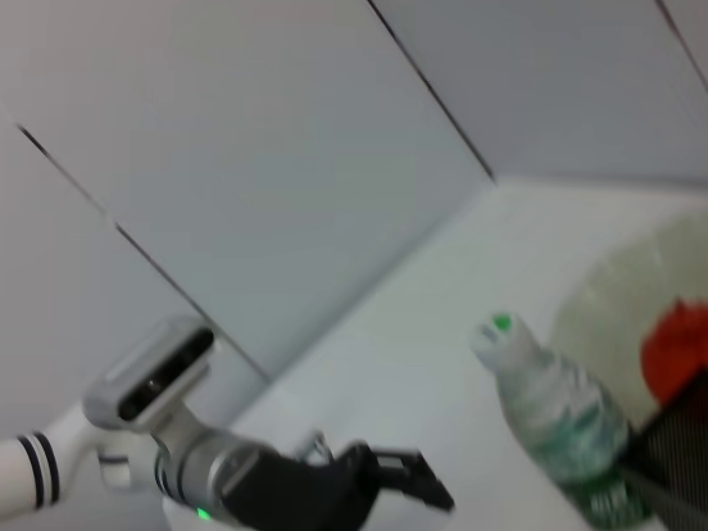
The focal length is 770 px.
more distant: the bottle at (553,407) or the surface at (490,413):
surface at (490,413)
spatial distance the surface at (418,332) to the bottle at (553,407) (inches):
15.6
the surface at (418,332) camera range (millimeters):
818
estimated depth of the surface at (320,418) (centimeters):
81.4
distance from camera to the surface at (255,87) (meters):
0.923
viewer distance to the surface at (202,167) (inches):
36.4
